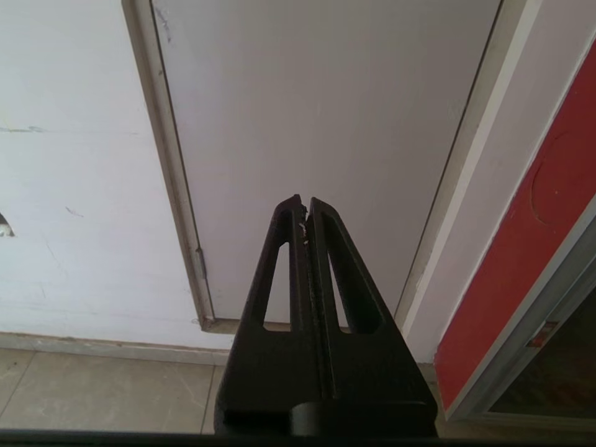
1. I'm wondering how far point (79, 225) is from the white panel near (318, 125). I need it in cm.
56.9 centimetres
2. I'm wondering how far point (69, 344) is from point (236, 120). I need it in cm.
94.3 centimetres
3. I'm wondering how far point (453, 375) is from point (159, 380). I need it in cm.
81.2 centimetres
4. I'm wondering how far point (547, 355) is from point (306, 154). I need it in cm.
59.5 centimetres
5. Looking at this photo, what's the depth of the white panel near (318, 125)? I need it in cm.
Maybe 72.5 centimetres.
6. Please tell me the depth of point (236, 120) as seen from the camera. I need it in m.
About 0.724 metres from the camera.
